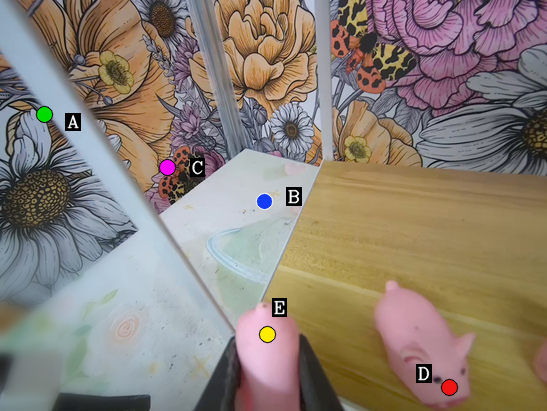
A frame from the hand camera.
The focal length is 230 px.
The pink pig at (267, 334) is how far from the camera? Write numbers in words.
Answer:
Eight centimetres.
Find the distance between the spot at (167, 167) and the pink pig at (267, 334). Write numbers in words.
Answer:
Fifty-seven centimetres.
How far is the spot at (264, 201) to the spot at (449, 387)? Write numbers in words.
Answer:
Forty-one centimetres.
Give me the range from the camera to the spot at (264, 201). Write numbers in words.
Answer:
Forty-nine centimetres.
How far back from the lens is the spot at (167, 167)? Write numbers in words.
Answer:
Fifty-seven centimetres.
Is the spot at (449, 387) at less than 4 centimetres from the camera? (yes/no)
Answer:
No.
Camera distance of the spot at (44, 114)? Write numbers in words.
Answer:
Thirty-seven centimetres.
